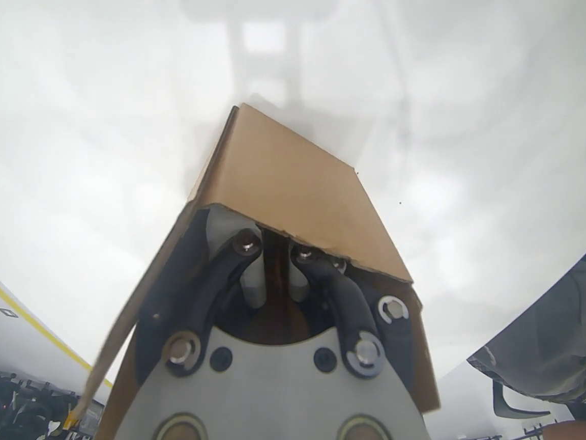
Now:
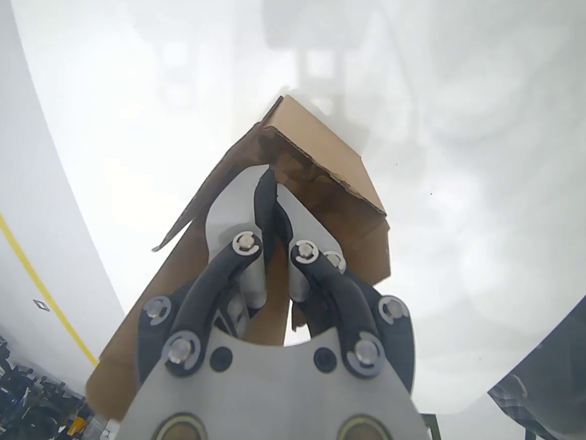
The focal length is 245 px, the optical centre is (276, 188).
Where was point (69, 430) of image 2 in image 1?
[64, 425]
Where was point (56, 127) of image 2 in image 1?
out of view
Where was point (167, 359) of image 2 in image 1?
on the gripper
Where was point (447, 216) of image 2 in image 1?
[425, 218]
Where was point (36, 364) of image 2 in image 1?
[17, 369]
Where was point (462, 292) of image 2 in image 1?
[438, 287]
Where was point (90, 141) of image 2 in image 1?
out of view
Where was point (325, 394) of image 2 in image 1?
on the gripper
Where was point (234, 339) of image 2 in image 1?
on the gripper
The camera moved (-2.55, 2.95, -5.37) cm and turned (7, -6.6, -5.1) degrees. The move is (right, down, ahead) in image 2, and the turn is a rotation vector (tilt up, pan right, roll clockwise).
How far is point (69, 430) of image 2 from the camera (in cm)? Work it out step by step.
In image 1: (64, 425)
Lens distortion: too large to triangulate
Depth by eye: about 252.3 cm
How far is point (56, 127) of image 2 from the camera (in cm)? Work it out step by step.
In image 1: out of view, so can't triangulate
Depth by eye: about 22.2 cm
